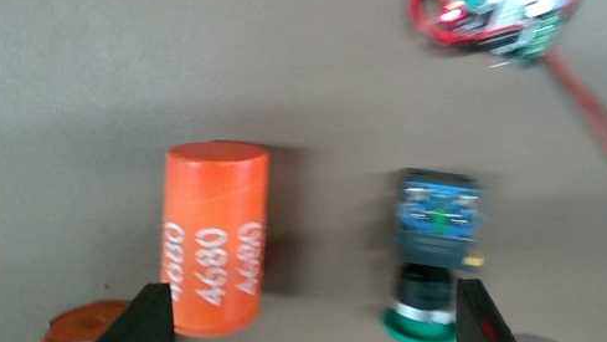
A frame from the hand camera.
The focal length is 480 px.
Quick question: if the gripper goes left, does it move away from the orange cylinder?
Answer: no
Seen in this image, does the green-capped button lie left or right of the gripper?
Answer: right
